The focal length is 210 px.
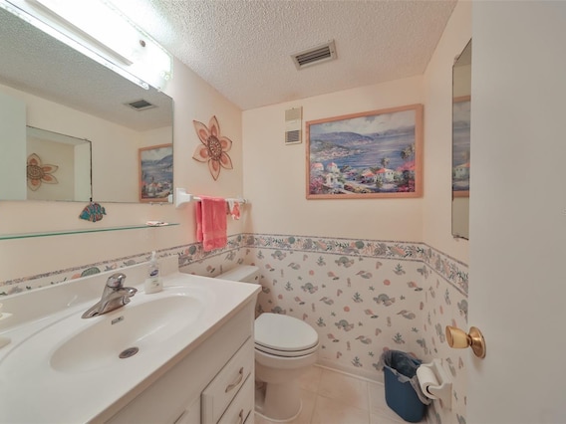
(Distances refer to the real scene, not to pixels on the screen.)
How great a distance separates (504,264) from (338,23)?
115 centimetres

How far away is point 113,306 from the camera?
0.74 metres

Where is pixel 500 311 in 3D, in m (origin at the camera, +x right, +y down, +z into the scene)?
(0.39, 0.18, 0.39)

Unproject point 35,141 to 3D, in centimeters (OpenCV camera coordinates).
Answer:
(-81, -23, 68)

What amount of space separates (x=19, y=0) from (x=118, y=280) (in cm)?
95

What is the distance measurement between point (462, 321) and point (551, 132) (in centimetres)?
82

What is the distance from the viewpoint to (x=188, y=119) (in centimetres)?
125

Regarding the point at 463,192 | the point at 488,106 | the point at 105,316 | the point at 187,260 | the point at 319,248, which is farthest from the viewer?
the point at 319,248

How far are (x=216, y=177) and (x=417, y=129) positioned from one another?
52.2 inches

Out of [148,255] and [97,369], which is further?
[148,255]

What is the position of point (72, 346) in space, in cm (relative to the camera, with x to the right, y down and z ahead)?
(-61, 39, 60)

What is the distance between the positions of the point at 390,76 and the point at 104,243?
5.87 ft

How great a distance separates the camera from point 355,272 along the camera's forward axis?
58.1 inches

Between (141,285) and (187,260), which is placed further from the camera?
(187,260)

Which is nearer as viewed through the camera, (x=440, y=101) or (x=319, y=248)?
(x=440, y=101)

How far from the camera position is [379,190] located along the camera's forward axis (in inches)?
56.1

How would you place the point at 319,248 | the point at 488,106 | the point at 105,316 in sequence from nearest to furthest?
the point at 488,106
the point at 105,316
the point at 319,248

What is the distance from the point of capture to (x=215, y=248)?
1365 mm

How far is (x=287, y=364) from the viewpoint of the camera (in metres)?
1.11

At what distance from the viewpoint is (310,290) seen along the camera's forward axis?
159 centimetres

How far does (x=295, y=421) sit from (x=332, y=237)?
1090 millimetres

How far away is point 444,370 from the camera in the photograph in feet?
3.18

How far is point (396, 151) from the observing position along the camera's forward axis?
1.38 meters
